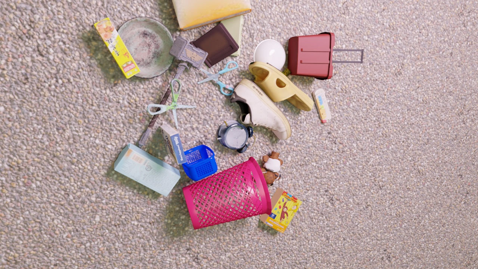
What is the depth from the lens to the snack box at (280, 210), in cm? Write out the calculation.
Edge pixels: (290, 194), (271, 226)
Physical span parallel to the image plane ≈ 13.0 cm
Apparent span = √((290 - 271)² + (226 - 194)²) = 37 px
Focal length ≈ 340 px
Depth = focal length · physical span / apparent span = 340 · 13.0 / 37 = 119.5 cm
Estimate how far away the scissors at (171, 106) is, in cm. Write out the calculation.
Edge pixels: (179, 80), (148, 113)
Physical span parallel to the image plane ≈ 12.5 cm
Apparent span = √((179 - 148)² + (113 - 80)²) = 45 px
Depth = focal length · physical span / apparent span = 340 · 12.5 / 45 = 94.4 cm
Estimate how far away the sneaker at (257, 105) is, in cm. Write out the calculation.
Edge pixels: (236, 85), (286, 139)
Physical span parallel to the image plane ≈ 22.4 cm
Apparent span = √((286 - 236)² + (139 - 85)²) = 74 px
Depth = focal length · physical span / apparent span = 340 · 22.4 / 74 = 102.9 cm
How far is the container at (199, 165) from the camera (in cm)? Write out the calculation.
Edge pixels: (183, 168), (214, 154)
Physical span parallel to the image plane ≈ 10.0 cm
Apparent span = √((214 - 183)² + (168 - 154)²) = 34 px
Depth = focal length · physical span / apparent span = 340 · 10.0 / 34 = 100.0 cm
